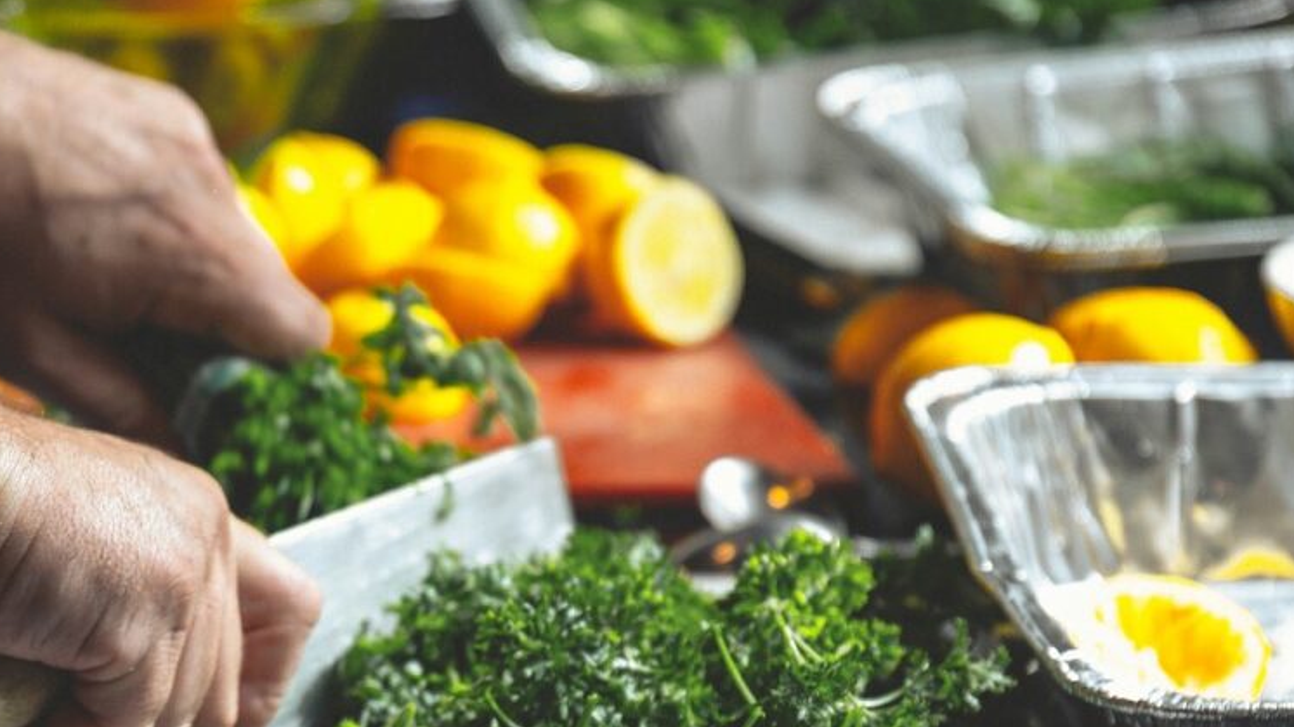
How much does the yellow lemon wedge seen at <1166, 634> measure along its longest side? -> 7.4 cm
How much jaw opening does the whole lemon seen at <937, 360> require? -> 5.9 cm
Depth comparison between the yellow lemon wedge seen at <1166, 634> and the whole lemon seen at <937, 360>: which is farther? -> the whole lemon
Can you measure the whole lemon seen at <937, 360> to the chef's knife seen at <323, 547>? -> 31.1 cm
